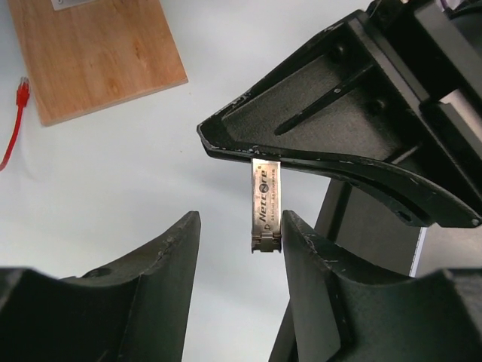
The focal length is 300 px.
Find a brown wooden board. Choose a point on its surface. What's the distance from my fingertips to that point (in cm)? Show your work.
Where the fingertips would meet: pixel (239, 218), depth ≈ 14.9 cm
Brown wooden board: pixel (99, 54), depth ≈ 44.3 cm
Forward = object depth − fingertip depth = 44.3 − 14.9 = 29.4 cm
Right of the fingertips ≈ -21.7 cm
Down from the fingertips ≈ -21.3 cm
Straight-line distance = √(forward² + right² + down²) = √(29.4² + (-21.7)² + (-21.3)²) = 42.3 cm
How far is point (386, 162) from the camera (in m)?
0.131
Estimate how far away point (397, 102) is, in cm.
12.7
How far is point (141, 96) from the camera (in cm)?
44.5
